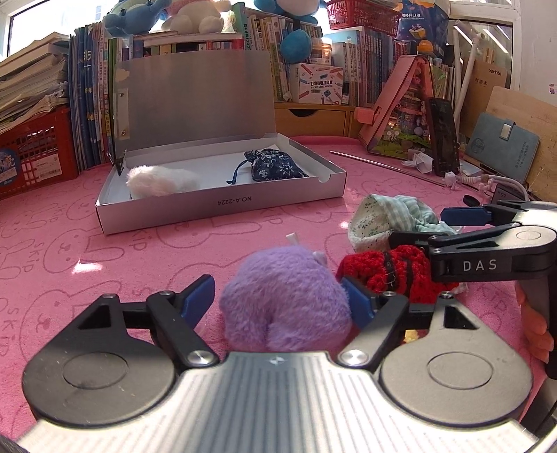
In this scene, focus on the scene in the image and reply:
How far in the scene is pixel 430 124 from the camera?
0.437 meters

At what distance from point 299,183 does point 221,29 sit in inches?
16.25

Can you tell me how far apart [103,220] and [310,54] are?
1.776 ft

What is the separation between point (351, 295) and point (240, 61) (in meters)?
0.488

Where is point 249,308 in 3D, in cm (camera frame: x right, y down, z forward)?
(-1.4, 4.3, 12.0)

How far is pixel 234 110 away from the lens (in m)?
0.465

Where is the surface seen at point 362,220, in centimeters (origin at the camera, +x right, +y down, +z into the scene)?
(7.1, 0.1, 21.4)

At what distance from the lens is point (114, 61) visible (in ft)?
1.169

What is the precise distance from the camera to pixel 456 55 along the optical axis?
0.575 meters

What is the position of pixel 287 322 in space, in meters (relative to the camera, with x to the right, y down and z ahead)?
(0.004, 0.047, 0.114)

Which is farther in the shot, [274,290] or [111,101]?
[111,101]

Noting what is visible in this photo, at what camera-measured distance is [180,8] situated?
16.31 inches

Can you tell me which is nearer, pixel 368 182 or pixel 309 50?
pixel 368 182

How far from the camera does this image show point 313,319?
111 millimetres

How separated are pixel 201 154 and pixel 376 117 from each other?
0.380 m

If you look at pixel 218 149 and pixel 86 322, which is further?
pixel 218 149

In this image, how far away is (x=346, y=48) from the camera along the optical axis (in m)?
0.524

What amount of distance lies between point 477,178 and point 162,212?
1.725 ft

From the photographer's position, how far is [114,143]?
0.389 metres

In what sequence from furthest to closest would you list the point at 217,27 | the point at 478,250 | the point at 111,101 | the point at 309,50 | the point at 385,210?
the point at 309,50 → the point at 217,27 → the point at 111,101 → the point at 385,210 → the point at 478,250

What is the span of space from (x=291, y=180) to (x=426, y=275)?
0.600 ft

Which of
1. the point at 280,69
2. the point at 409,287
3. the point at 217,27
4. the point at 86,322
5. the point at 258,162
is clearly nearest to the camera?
the point at 86,322

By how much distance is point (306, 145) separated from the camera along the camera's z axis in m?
0.560
